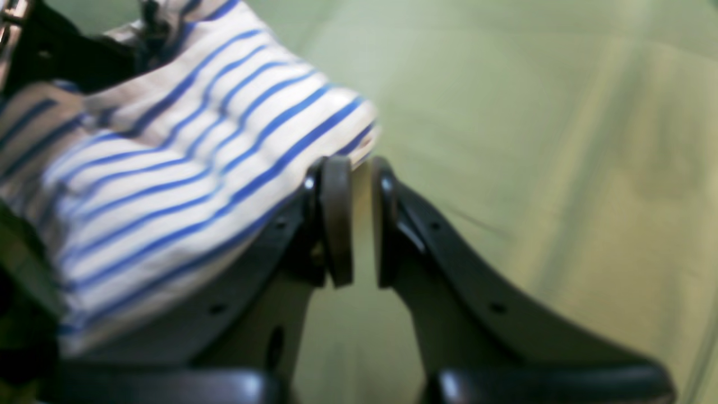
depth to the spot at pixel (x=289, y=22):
0.260 m
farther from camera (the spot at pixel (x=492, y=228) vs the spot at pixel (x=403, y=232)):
the spot at pixel (x=492, y=228)
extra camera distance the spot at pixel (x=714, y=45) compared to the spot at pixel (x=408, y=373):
0.068 m
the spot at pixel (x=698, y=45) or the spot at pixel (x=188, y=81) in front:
the spot at pixel (x=188, y=81)
